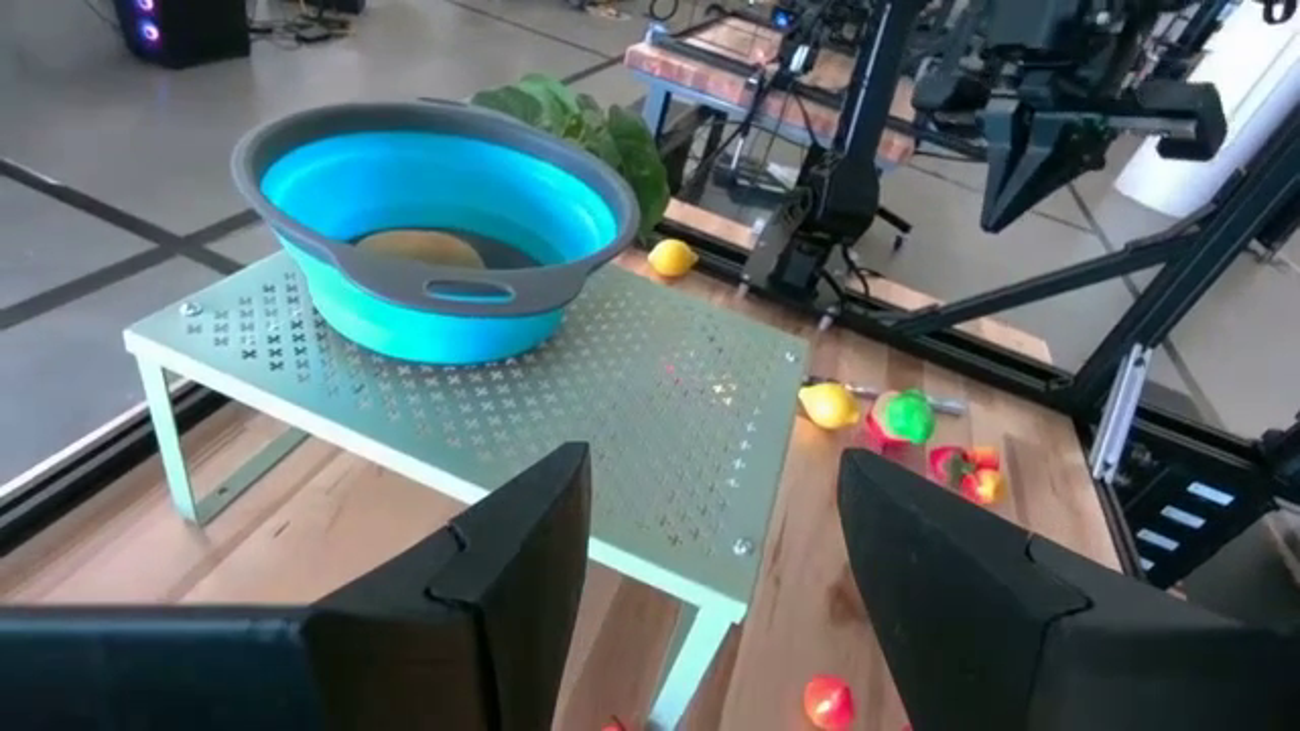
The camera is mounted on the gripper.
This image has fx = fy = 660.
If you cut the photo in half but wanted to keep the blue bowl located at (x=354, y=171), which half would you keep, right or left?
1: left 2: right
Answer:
1: left
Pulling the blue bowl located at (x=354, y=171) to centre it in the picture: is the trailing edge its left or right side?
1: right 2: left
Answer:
2: left
